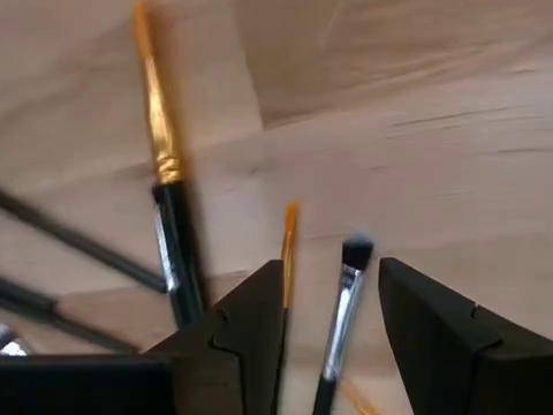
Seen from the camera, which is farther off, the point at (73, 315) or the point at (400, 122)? The point at (73, 315).
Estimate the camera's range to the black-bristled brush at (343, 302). About 121 millimeters.
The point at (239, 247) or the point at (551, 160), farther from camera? The point at (239, 247).
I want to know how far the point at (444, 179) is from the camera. About 101 millimeters.
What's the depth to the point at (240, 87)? About 116 millimeters.
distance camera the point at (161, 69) About 123 millimeters.
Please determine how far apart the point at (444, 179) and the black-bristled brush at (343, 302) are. About 50 millimeters.
